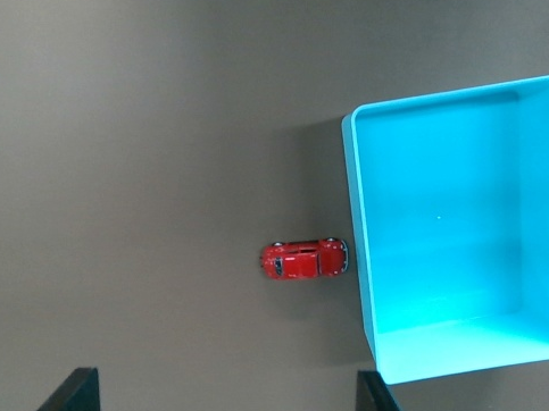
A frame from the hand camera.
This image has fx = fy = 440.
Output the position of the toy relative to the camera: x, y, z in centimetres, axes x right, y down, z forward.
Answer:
[5.4, 4.7, 53.9]
